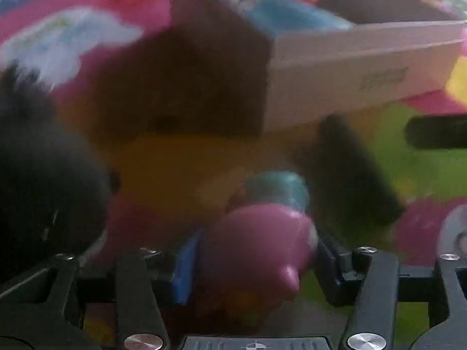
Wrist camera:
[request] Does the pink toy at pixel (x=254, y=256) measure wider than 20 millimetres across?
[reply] yes
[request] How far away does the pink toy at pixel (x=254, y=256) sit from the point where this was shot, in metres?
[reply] 0.112 metres
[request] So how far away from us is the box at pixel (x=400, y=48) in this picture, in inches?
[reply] 9.9 inches
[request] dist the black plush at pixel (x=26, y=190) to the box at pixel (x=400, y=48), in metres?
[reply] 0.244 metres
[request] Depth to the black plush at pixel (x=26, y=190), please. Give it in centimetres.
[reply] 11.6 centimetres
